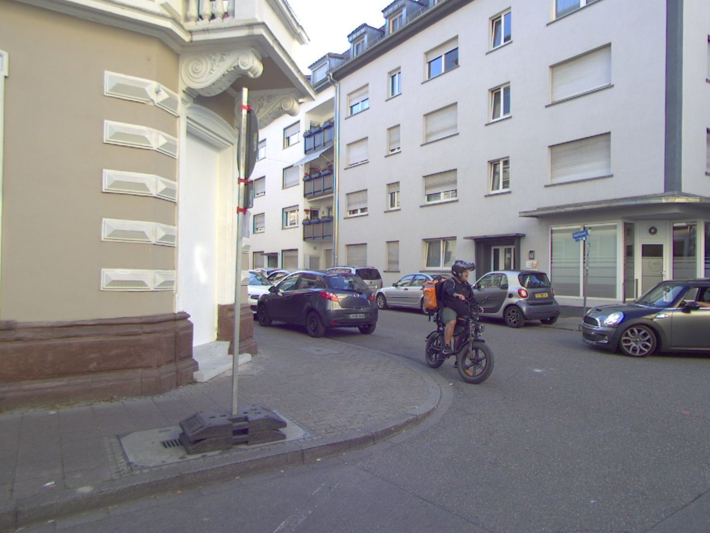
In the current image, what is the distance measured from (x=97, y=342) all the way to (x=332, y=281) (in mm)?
7124

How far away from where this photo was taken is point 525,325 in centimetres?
1286

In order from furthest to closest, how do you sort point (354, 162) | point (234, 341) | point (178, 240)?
point (354, 162) → point (234, 341) → point (178, 240)

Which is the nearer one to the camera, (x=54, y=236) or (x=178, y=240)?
(x=54, y=236)

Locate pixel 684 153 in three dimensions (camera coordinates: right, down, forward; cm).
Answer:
(952, -315, 1402)

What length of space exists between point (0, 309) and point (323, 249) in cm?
2747

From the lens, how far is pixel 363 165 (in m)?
25.9

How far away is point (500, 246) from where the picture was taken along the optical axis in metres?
19.1

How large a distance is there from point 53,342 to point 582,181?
15406mm

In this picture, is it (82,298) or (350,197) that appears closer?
(82,298)

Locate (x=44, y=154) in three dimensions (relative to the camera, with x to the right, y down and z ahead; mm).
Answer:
(-3334, -1150, 5135)

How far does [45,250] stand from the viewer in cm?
515

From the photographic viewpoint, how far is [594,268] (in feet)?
50.7

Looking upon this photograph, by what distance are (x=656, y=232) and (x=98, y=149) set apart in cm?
1576

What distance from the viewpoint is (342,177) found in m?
27.6

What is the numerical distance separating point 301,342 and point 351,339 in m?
1.27

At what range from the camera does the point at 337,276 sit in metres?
12.2

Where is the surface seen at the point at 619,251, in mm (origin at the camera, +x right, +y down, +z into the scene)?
(8864, -491, 16279)

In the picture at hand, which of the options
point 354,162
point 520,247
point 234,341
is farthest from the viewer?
point 354,162

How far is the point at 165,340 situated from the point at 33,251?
66.4 inches

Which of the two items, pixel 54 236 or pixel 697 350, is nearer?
pixel 54 236

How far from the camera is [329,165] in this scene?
93.2 feet

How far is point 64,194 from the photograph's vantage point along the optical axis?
5240 mm
